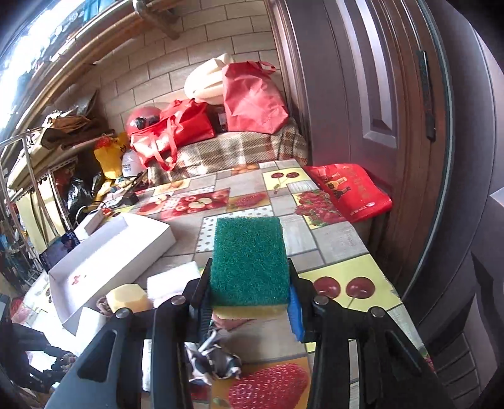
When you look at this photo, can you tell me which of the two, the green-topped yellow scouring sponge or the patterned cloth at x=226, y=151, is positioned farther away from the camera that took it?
It would be the patterned cloth.

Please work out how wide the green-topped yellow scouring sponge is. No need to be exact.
Probably around 4 cm.

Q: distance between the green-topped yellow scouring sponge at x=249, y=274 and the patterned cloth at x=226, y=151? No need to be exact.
Estimated: 76 cm.

